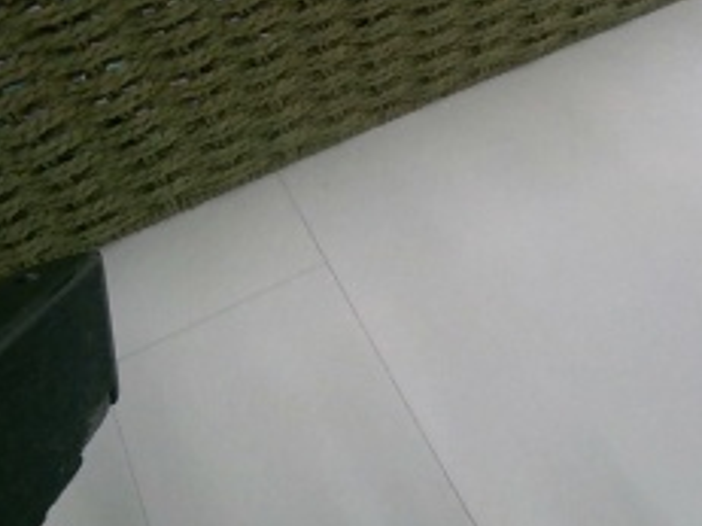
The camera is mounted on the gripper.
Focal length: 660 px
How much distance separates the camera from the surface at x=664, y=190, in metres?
0.259m.
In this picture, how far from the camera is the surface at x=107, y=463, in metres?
0.227m.
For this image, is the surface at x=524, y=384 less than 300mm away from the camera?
Yep.
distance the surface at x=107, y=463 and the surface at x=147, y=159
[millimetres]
108mm.
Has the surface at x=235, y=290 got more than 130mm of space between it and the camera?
Yep.
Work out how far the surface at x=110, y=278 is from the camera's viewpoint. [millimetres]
265mm.
